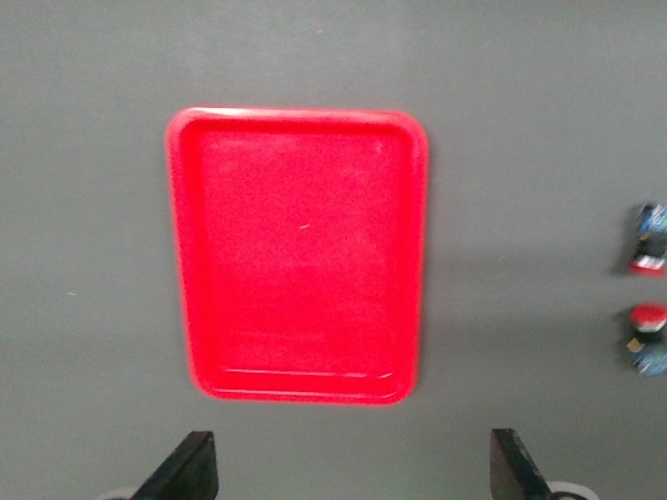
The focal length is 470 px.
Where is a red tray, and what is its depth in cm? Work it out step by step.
Location: (298, 204)
Edge pixels: (289, 401), (297, 110)
Apparent size = √((297 - 289)² + (401 - 110)²) = 291 px
Physical size ≈ 33.5 cm
Depth = focal length · physical size / apparent size = 470 · 33.5 / 291 = 54.1 cm
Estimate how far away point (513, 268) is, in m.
0.537
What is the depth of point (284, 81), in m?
0.481
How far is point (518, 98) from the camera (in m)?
0.482
